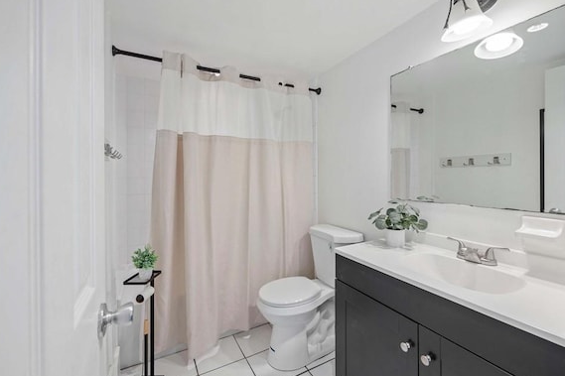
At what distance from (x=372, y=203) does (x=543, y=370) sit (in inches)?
45.5

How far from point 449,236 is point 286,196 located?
3.87ft

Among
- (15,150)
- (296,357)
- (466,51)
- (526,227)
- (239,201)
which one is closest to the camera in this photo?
(15,150)

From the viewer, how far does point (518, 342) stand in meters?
0.68

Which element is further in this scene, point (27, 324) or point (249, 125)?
point (249, 125)

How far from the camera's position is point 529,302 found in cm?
78

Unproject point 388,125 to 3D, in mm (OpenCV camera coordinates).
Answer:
(695, -407, 1619)

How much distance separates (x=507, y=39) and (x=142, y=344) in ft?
8.79

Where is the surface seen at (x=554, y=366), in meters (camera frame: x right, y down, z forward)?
(0.70, 0.46, 0.62)

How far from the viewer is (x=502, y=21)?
110cm

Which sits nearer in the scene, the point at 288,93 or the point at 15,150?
the point at 15,150

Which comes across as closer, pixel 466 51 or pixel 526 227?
pixel 526 227

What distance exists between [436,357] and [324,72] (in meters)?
2.09

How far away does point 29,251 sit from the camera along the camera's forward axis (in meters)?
0.29

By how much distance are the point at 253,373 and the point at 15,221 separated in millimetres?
1800

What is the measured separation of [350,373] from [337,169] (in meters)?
1.37

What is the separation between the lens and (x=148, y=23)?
1.49 m

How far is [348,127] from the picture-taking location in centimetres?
195

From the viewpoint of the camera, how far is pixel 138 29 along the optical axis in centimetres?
154

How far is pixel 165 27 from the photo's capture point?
1527 mm

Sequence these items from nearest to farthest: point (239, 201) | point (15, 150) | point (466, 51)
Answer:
point (15, 150) → point (466, 51) → point (239, 201)

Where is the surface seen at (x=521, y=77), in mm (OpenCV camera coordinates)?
(1012, -465, 1040)

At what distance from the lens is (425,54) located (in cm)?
140
